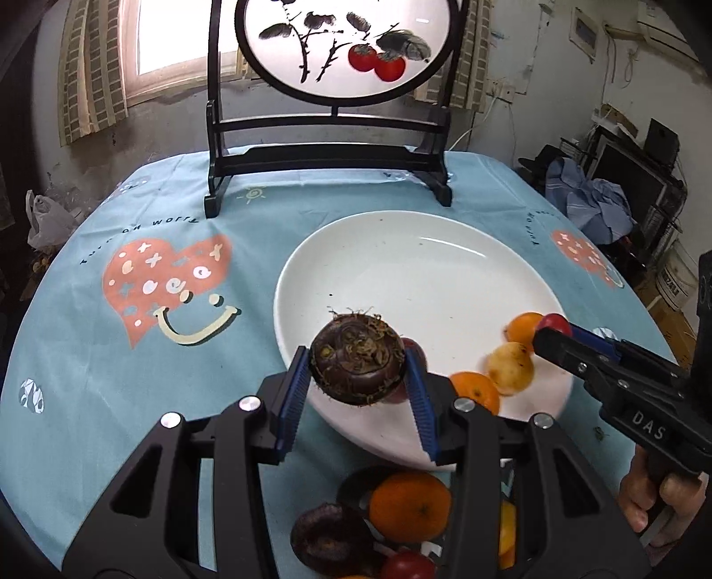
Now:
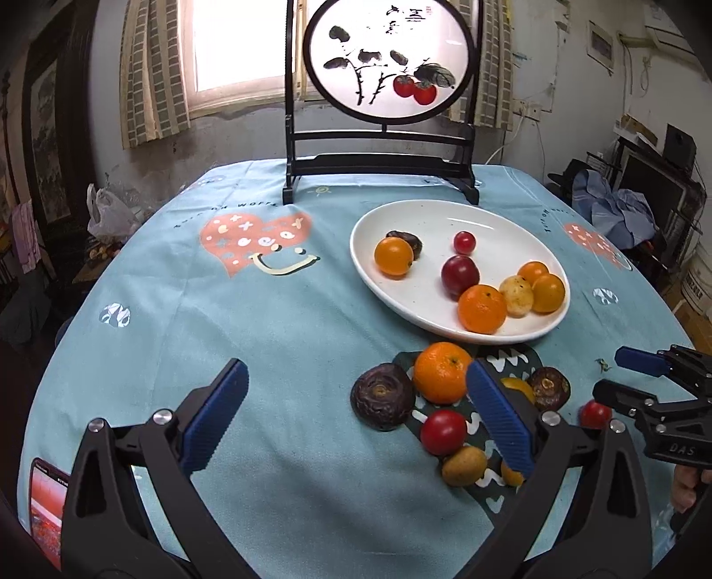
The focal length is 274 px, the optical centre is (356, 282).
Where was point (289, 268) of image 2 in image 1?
[200, 334]
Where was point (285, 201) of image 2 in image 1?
[208, 213]
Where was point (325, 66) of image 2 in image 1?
[262, 34]
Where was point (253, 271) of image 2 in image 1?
[158, 338]
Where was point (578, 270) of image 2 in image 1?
[572, 299]
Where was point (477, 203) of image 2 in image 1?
[450, 204]
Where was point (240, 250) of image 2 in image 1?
[144, 302]
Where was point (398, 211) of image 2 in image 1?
[349, 230]
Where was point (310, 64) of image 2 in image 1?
[243, 33]
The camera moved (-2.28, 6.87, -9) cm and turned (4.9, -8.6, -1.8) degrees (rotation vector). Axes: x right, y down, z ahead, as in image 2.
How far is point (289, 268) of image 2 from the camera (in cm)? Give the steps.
In image 1: (200, 334)
Lens distortion: too large to triangulate
Depth: about 29.1 cm
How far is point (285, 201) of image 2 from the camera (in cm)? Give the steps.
In image 1: (208, 213)
Lens distortion: too large to triangulate
Depth: about 43.5 cm
